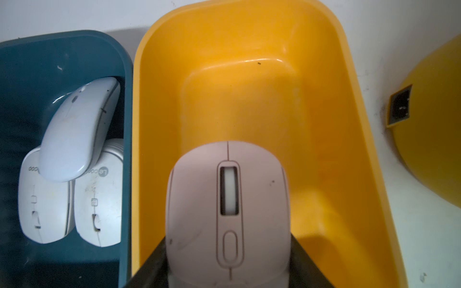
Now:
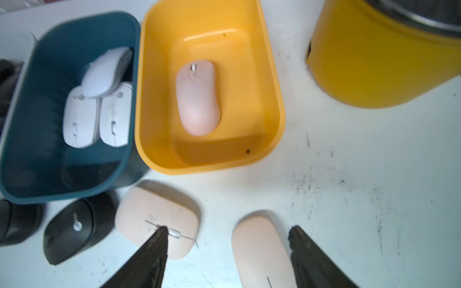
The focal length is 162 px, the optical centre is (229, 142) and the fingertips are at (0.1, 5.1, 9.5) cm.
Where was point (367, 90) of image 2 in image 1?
out of view
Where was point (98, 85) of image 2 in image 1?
[67, 167]
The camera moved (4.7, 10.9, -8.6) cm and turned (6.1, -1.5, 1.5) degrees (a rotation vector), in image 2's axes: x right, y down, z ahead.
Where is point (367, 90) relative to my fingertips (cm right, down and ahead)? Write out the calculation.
Match in image 1: out of view, so can't triangulate
Depth: about 18.6 cm
Right of the camera: about 16.0 cm
Down from the camera: about -5.5 cm
Offset = (right, down, depth) - fingertips = (16.0, -5.5, 18.6) - (0.1, 5.1, 9.5) = (15.9, -10.6, 9.1) cm
Between the fingers? no
